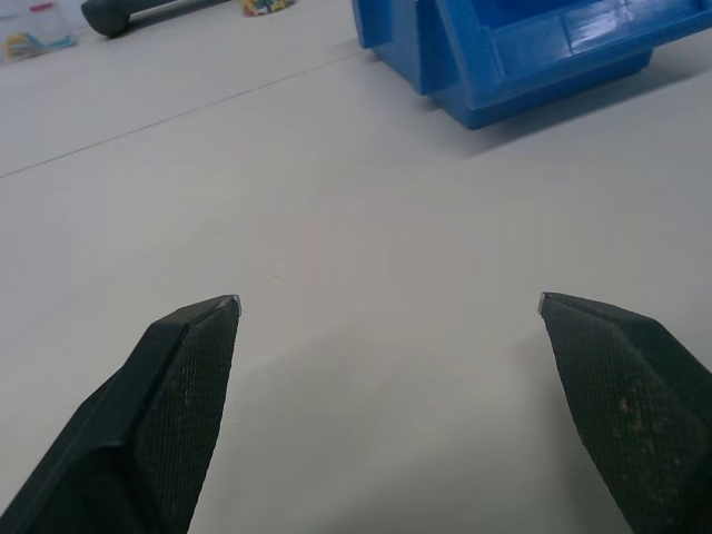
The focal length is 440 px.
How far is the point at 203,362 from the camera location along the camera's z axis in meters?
0.08

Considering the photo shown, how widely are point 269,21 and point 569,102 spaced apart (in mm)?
356

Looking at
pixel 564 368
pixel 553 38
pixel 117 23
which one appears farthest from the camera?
pixel 117 23

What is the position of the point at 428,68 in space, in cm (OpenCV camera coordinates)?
(3.6, -9.7, 21.0)

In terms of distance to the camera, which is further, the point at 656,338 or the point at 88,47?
the point at 88,47

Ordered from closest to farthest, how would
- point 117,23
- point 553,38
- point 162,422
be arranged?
1. point 162,422
2. point 553,38
3. point 117,23

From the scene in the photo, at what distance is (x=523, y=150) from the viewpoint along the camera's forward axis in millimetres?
208

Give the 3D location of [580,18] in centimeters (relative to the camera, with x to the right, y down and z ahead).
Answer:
(10.1, -11.3, 19.4)

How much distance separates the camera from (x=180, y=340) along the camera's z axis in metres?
0.07

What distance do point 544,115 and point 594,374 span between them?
0.18 m

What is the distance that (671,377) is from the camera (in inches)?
2.45

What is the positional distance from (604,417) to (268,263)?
0.436ft

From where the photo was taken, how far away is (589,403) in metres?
0.08

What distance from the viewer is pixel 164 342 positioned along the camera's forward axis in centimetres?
7.1

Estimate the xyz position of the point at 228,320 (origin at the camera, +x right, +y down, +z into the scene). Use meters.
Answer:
(-0.027, 0.011, 0.094)

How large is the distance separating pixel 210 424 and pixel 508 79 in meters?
0.18

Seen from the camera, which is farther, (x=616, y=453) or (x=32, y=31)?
(x=32, y=31)

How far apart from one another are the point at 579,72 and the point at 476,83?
5.2 cm

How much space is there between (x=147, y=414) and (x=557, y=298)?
0.08 metres

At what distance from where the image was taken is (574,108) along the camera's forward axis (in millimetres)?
223

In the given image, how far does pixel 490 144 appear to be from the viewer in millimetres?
216

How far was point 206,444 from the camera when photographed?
77mm

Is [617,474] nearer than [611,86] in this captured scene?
Yes
